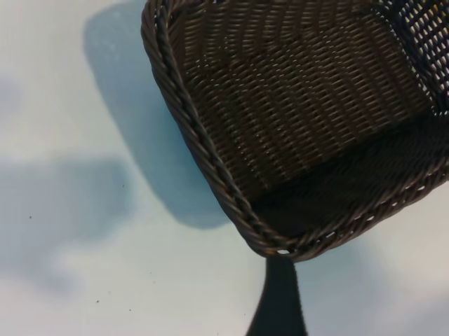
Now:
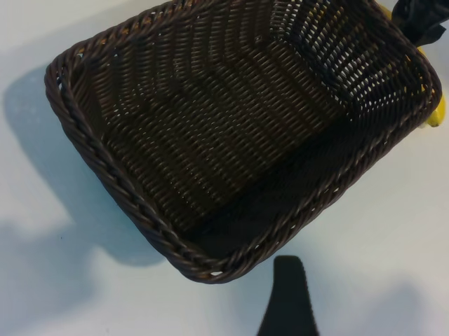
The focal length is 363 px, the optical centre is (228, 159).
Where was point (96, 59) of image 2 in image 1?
[196, 2]
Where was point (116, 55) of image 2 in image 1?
[214, 2]
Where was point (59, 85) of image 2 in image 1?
[155, 24]
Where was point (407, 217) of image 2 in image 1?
out of view
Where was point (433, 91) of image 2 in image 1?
out of view
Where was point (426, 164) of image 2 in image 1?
out of view
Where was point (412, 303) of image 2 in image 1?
out of view
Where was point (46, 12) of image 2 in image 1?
out of view
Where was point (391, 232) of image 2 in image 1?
out of view
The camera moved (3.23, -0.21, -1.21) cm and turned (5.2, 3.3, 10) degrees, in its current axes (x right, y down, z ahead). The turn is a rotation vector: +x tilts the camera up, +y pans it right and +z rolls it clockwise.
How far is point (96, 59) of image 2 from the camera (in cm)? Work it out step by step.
In image 1: (196, 2)
Lens distortion: small
Corrected for the turn = (196, 2) rotated by (-5.2, -3.3, -10) degrees = (153, 48)
Disparity in x = 153 - 96 = 57 px
Pixels from centre = 153 - 228 = -75 px
Depth = (focal length * move right - pixels from centre * move ahead) / disparity = (363 * 3.23 - (-75) * (-1.21)) / 57 = (1172.49 - 90.75) / 57 = 1081.74 / 57 = 19.0 cm
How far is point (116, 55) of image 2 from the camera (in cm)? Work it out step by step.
In image 1: (214, 2)
Lens distortion: small
Corrected for the turn = (214, 2) rotated by (-5.2, -3.3, -10) degrees = (170, 45)
Disparity in x = 170 - 116 = 54 px
Pixels from centre = 170 - 228 = -58 px
Depth = (focal length * move right - pixels from centre * move ahead) / disparity = (363 * 3.23 - (-58) * (-1.21)) / 54 = (1172.49 - 70.18) / 54 = 1102.31 / 54 = 20.4 cm
